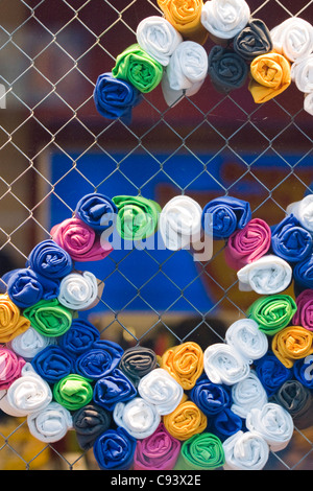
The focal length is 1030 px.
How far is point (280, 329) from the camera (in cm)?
149.4
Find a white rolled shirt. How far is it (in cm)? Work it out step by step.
Location: (181, 223)
Edges: (174, 250), (186, 196)
Size in pixels = √((186 − 174)² + (250 − 196)²) = 55 px
Real size ≈ 8.0 cm
Depth = focal length × real size / size in pixels = 1030 × 8.0 / 55 = 149.8 cm
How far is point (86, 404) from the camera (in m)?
1.492
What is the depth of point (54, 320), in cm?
149.1
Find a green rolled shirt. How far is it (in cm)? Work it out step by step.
Location: (138, 69)
Edges: (118, 55), (159, 83)
Size in pixels = √((159 − 118)² + (83 − 55)²) = 50 px
Real size ≈ 7.2 cm
Depth = focal length × real size / size in pixels = 1030 × 7.2 / 50 = 148.3 cm
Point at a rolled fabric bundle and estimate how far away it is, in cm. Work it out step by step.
Location: (185, 72)
Edges: (169, 104), (197, 43)
Size in pixels = √((197 − 169)² + (104 − 43)²) = 67 px
Real size ≈ 10.0 cm
Depth = focal length × real size / size in pixels = 1030 × 10.0 / 67 = 153.7 cm
